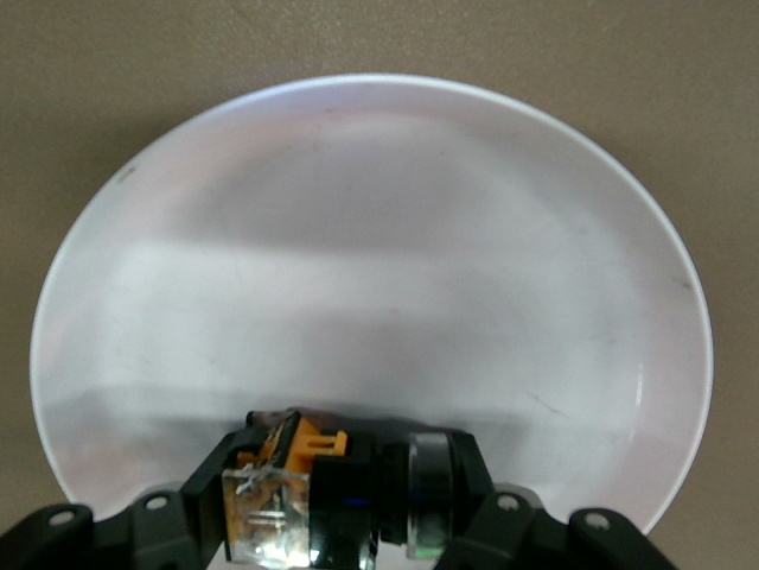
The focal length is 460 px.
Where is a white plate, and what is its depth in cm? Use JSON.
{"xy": [415, 248], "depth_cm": 12.7}
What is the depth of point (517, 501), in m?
0.111
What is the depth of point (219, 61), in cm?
11.3
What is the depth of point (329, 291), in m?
0.132
